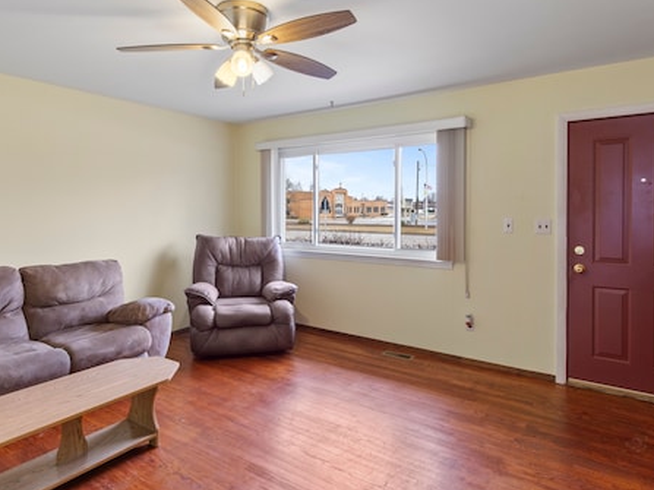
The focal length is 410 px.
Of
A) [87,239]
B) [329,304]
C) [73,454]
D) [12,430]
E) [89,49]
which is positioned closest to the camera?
[12,430]

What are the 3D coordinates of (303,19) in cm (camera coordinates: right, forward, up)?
(-10, 170, 96)

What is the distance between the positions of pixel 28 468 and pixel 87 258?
1.98 meters

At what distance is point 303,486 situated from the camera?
6.68 ft

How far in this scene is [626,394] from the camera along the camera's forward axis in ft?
10.2

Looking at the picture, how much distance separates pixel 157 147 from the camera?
13.2 ft

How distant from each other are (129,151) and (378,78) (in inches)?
94.7

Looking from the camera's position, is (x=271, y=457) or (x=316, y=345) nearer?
(x=271, y=457)

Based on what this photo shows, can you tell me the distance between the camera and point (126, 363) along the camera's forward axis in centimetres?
241

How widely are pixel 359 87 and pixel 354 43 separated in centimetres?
93

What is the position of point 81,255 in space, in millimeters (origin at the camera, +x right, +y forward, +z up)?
(-2164, 3491, -84)

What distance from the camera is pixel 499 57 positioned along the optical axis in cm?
277

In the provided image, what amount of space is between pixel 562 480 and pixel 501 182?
210cm

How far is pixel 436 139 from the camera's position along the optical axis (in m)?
3.66

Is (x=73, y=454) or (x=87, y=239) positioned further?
(x=87, y=239)

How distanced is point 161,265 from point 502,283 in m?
3.22

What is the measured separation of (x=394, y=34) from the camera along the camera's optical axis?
2.37m

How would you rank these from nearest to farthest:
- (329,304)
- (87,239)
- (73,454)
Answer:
(73,454) → (87,239) → (329,304)

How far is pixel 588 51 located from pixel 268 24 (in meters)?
2.08

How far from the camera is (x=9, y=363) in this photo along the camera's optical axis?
2353 millimetres

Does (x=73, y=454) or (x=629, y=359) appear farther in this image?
(x=629, y=359)

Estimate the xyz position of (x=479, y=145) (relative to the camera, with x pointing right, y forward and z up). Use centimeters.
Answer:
(126, 348, 84)

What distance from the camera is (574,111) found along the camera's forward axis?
3.09m
